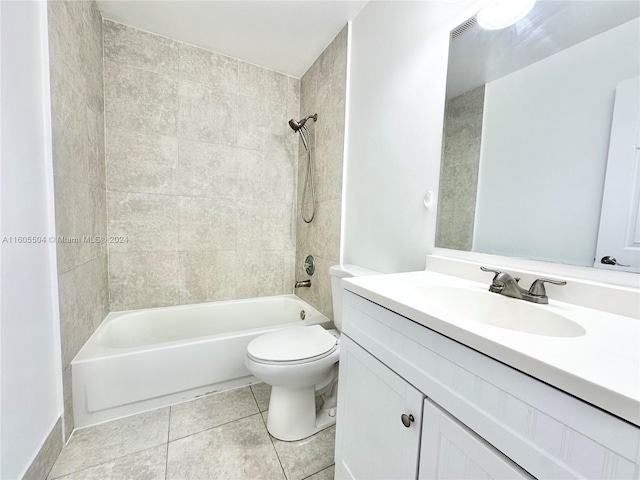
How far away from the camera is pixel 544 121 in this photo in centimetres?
81

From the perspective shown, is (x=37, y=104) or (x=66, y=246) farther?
(x=66, y=246)

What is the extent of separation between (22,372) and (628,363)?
1628mm

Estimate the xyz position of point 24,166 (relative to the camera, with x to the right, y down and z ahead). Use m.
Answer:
(-1.07, -0.27, 0.92)

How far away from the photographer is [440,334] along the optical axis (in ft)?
1.84

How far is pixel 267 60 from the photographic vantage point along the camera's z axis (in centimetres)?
204

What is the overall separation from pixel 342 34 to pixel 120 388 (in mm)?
2459

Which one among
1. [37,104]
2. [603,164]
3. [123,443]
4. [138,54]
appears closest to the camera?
[603,164]

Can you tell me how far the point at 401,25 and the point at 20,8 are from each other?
1534 millimetres

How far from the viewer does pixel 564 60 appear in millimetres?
772

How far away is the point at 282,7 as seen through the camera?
150 cm

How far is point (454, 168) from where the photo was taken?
3.46 ft

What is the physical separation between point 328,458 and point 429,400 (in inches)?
33.6

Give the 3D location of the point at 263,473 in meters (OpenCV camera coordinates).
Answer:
(-0.24, 0.98, 1.07)

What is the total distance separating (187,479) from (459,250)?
1.44m

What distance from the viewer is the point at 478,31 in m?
0.98

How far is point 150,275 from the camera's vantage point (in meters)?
1.89

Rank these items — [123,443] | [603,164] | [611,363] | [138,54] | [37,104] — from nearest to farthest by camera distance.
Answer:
1. [611,363]
2. [603,164]
3. [37,104]
4. [123,443]
5. [138,54]

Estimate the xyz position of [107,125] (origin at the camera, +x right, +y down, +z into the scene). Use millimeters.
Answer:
(-1424, -767, 1705)

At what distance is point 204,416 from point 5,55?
169cm

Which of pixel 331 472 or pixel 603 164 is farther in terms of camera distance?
pixel 331 472

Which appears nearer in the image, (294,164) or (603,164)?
(603,164)

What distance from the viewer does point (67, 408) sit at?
1190 millimetres
